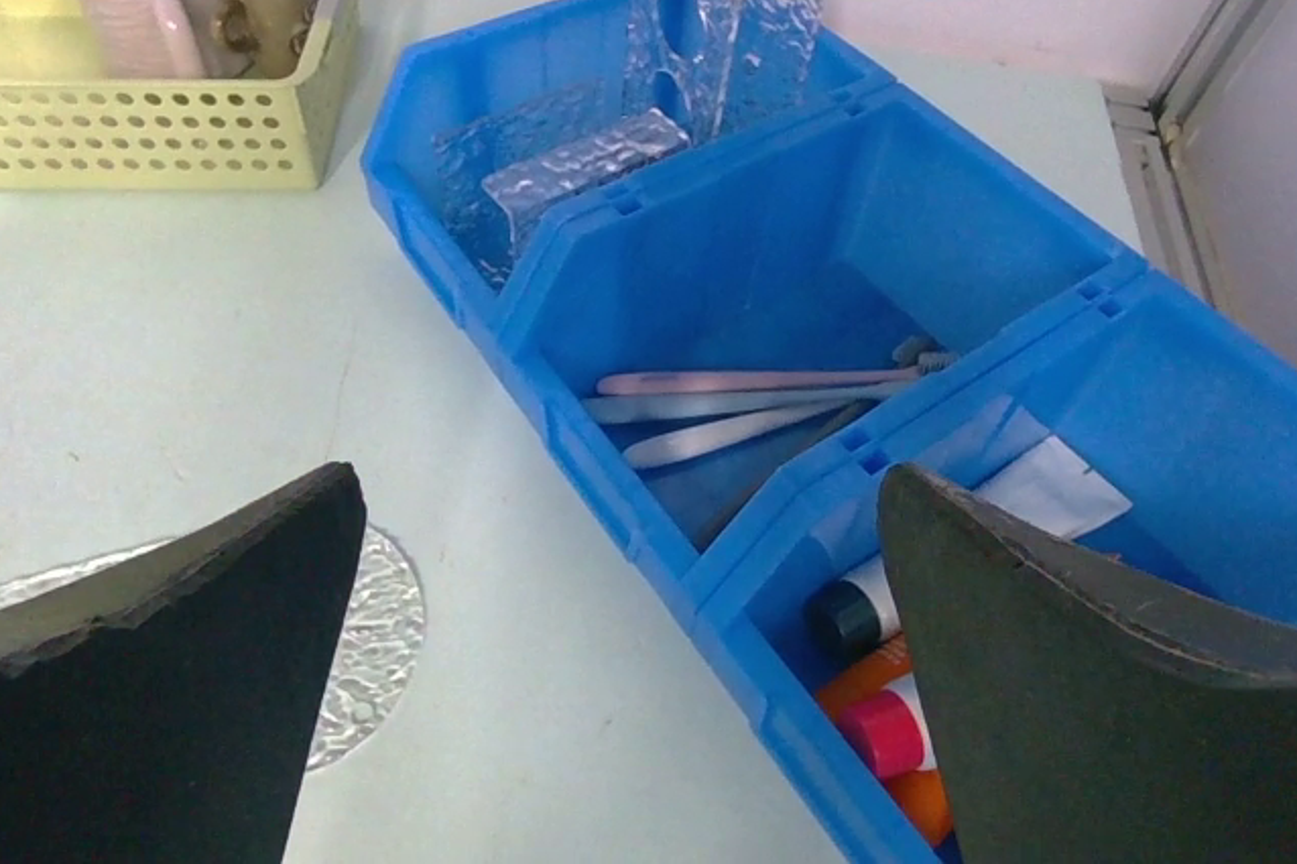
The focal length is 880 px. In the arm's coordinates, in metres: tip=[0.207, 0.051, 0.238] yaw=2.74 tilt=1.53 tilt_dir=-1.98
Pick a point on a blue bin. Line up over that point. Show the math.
Blue bin: pixel (1291, 517)
Spot straight below the gripper: (610, 789)
Offset right in the image ≈ 0.276 m
Offset up in the image ≈ 0.089 m
Image right, in the arm's axes = (cos(yaw), sin(yaw)) = (cos(2.74), sin(2.74)) = (-0.920, 0.391)
Image up, in the arm's axes = (-sin(yaw), cos(yaw)) = (-0.391, -0.920)
Move = offset right × image right + offset up × image up = 0.276 × (-0.920, 0.391) + 0.089 × (-0.391, -0.920) = (-0.289, 0.026) m
Goal = tip + move = (0.207, 0.051) + (-0.289, 0.026) = (-0.082, 0.077) m
Distance to move = √((-0.289)² + 0.026²) = 0.290 m
Lined up before the move (within 0.02 m)? 0.290 ≥ 0.02, so no
